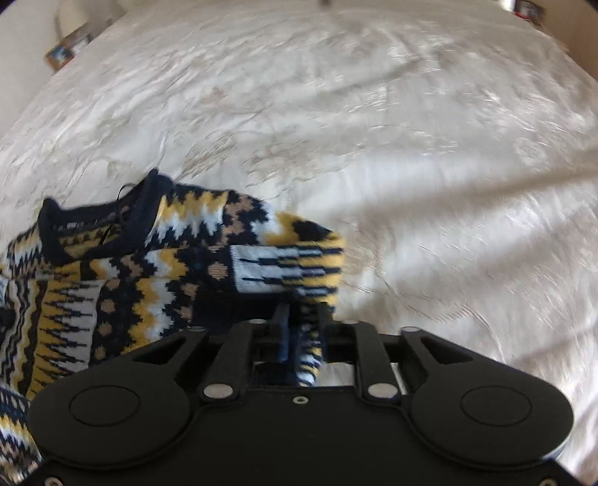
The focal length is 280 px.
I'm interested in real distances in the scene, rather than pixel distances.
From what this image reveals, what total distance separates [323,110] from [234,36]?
1.039ft

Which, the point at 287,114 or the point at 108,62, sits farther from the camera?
the point at 108,62

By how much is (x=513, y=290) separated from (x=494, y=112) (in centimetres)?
21.9

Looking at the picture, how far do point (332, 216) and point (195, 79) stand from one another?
0.966 ft

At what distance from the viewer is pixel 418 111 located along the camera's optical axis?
23.7cm

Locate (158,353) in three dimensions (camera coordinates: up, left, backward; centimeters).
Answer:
(-3.2, 4.5, -7.3)

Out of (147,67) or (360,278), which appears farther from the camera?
(147,67)

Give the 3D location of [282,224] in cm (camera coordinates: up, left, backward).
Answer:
(1.6, 1.4, -18.7)

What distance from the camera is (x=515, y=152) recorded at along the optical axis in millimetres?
203

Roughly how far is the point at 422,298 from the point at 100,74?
0.766 m

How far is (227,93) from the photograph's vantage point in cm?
27.7

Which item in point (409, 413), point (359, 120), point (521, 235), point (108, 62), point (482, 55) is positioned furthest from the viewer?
point (108, 62)

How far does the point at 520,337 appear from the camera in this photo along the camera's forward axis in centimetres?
12.5

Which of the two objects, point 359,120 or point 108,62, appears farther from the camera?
point 108,62

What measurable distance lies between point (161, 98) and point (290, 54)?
0.186m

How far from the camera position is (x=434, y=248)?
16.7cm

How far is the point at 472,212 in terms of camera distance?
174 mm

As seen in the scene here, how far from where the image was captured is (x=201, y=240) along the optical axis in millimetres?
187

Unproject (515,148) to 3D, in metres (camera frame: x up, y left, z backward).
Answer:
(0.099, -0.212, -0.206)

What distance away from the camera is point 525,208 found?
0.531ft

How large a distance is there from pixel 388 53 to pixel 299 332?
0.380m

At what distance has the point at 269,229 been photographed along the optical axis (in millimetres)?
186

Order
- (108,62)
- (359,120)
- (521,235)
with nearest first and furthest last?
1. (521,235)
2. (359,120)
3. (108,62)
